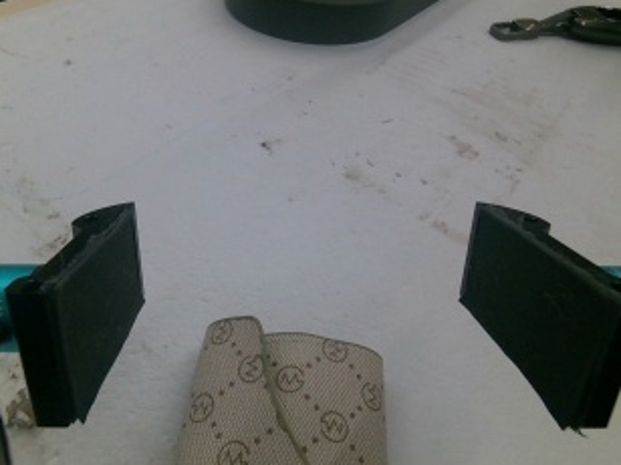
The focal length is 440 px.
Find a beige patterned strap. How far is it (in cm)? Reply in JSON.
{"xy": [287, 397], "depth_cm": 12.7}
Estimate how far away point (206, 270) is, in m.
0.187
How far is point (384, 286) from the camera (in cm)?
18.7
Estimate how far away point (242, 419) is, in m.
0.119
